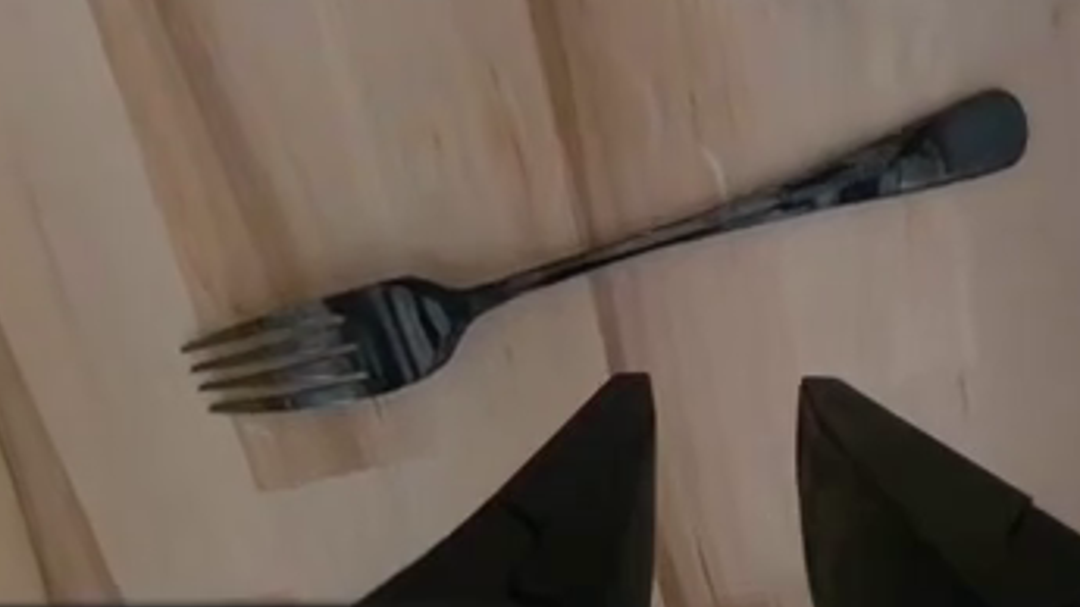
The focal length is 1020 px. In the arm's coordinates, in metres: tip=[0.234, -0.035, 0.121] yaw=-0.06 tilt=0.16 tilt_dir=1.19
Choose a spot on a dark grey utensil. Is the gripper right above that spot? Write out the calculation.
Dark grey utensil: at (349, 345)
Where the gripper would land: (675, 230)
Offset right in the image: about -0.074 m
Offset up in the image: about -0.023 m
Image right, in the arm's axes = (cos(yaw), sin(yaw)) = (cos(-0.06), sin(-0.06)) = (0.998, -0.060)
Image up, in the arm's axes = (-sin(yaw), cos(yaw)) = (0.060, 0.998)
Move = offset right * image right + offset up * image up = -0.074 * (0.998, -0.060) + (-0.023) * (0.060, 0.998) = (-0.075, -0.019) m
New position = tip + move = (0.234, -0.035) + (-0.075, -0.019) = (0.159, -0.054) m
Distance to move = sqrt((-0.075)^2 + (-0.019)^2) = 0.077 m
Lined up (within 0.02 m)? 0.077 >= 0.02, so no
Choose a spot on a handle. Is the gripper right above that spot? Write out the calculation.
Handle: at (968, 142)
Where the gripper would land: (675, 230)
Offset right in the image: about 0.069 m
Offset up in the image: about 0.020 m
Image right, in the arm's axes = (cos(yaw), sin(yaw)) = (cos(-0.06), sin(-0.06)) = (0.998, -0.060)
Image up, in the arm's axes = (-sin(yaw), cos(yaw)) = (0.060, 0.998)
Move = offset right * image right + offset up * image up = 0.069 * (0.998, -0.060) + 0.020 * (0.060, 0.998) = (0.070, 0.016) m
New position = tip + move = (0.234, -0.035) + (0.070, 0.016) = (0.304, -0.019) m
Distance to move = sqrt(0.070^2 + 0.016^2) = 0.072 m
Lined up (within 0.02 m)? 0.072 >= 0.02, so no
